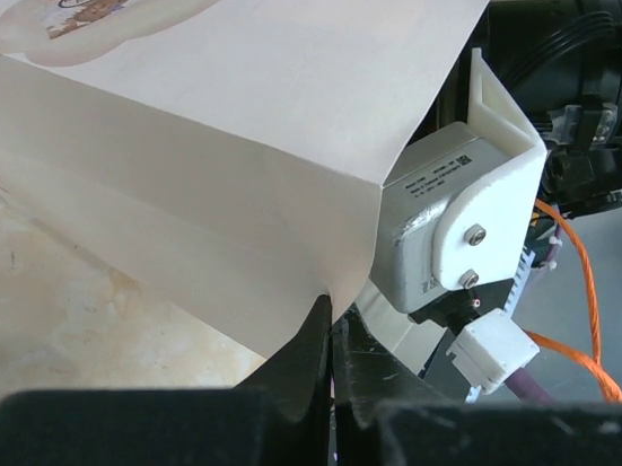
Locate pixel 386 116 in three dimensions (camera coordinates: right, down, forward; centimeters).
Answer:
(1.7, -2.7, 11.2)

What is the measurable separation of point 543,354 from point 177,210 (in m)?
0.47

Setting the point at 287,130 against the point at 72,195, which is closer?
the point at 287,130

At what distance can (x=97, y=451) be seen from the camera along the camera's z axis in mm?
32

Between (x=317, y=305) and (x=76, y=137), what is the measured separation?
96mm

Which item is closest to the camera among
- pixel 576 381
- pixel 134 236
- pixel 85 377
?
pixel 134 236

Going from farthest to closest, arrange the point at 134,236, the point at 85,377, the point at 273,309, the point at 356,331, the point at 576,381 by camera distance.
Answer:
1. the point at 576,381
2. the point at 85,377
3. the point at 134,236
4. the point at 273,309
5. the point at 356,331

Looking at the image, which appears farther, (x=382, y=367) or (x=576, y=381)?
(x=576, y=381)

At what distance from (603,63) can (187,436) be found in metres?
0.18

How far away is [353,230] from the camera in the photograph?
117mm

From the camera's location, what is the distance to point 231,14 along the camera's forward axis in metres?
0.14

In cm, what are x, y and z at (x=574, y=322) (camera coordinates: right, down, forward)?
(30.0, 10.2, 53.8)

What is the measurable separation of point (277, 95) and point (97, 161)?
2.99 inches

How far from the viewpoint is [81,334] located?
0.994 feet

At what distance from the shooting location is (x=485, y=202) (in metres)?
0.12

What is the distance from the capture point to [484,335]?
141 millimetres

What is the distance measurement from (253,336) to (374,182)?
0.346 ft

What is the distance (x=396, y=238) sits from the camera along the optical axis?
0.12 metres

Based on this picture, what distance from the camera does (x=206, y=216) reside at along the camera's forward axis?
0.489ft

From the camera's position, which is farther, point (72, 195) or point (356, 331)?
point (72, 195)

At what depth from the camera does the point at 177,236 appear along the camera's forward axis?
0.556 feet

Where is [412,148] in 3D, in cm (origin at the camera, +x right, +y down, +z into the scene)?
(2.8, -2.3, 13.3)

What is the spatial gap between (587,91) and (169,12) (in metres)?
0.14
